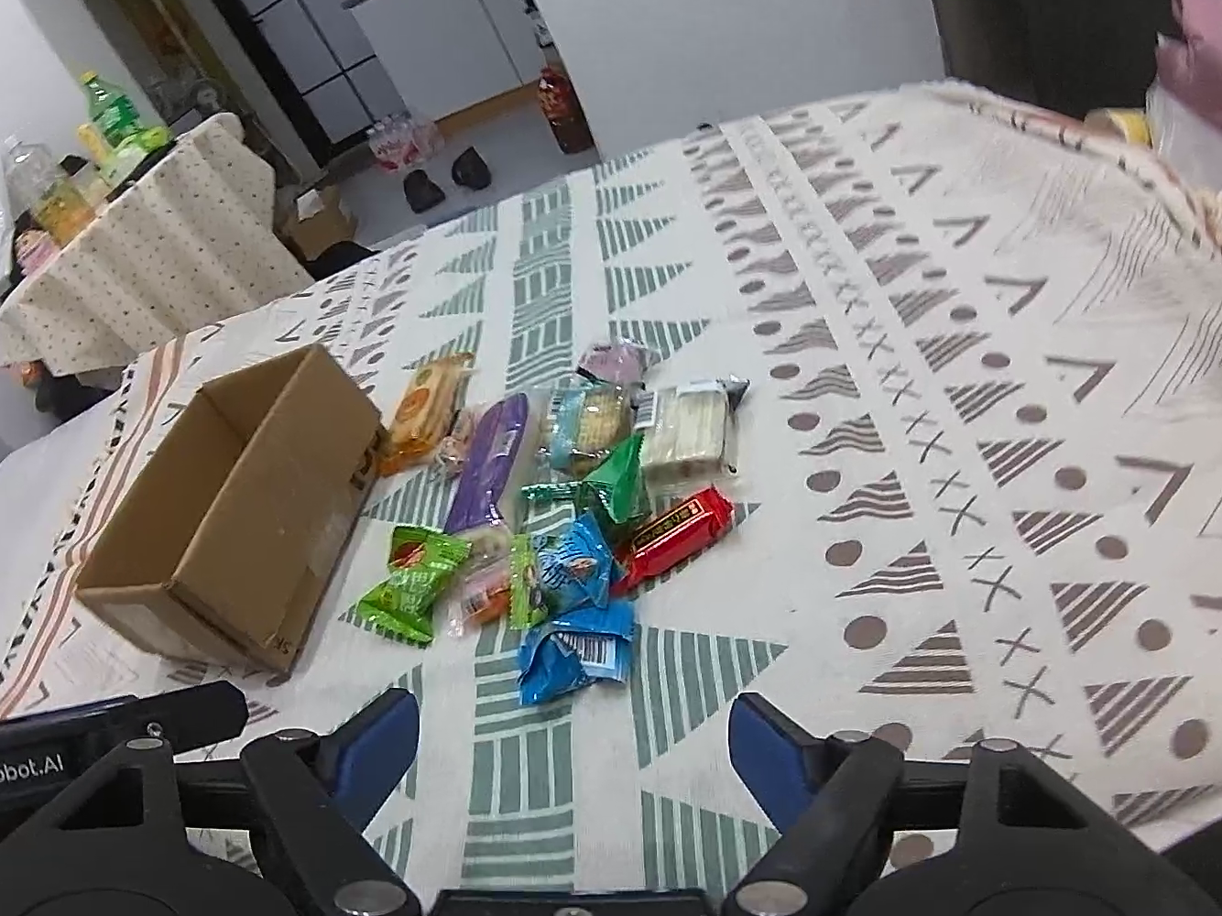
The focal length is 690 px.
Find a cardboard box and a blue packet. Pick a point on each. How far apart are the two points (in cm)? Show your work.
Cardboard box: at (214, 559), depth ≈ 33.7 cm
Blue packet: at (576, 650), depth ≈ 29.9 cm
Difference across the image ≈ 20.0 cm
Depth difference = 33.7 − 29.9 = 3.8 cm
Total distance = √(difference across the image² + depth difference²) = √(20.0² + 3.8²) = 20.4 cm
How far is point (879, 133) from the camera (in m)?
0.497
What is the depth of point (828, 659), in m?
0.269
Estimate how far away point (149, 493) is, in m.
0.443
